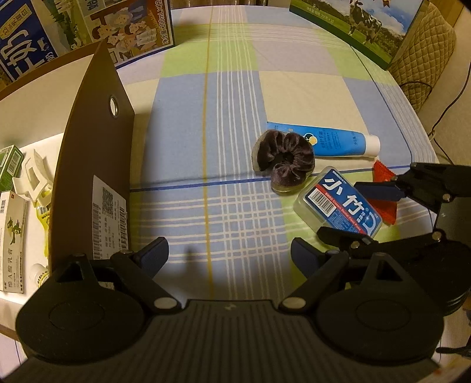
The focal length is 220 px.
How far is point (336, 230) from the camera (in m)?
0.165
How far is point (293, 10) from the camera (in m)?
0.388
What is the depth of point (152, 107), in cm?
26.2
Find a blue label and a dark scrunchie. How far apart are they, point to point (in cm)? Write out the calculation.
Blue label: pixel (334, 198), depth ~ 18.7 cm
Dark scrunchie: pixel (287, 153), depth ~ 20.4 cm
Difference in the image plane ~ 6.0 cm
Depth difference = 20.4 - 18.7 = 1.7 cm
Distance = sqrt(difference in the image plane**2 + depth difference**2) = sqrt(6.0**2 + 1.7**2) = 6.2 cm
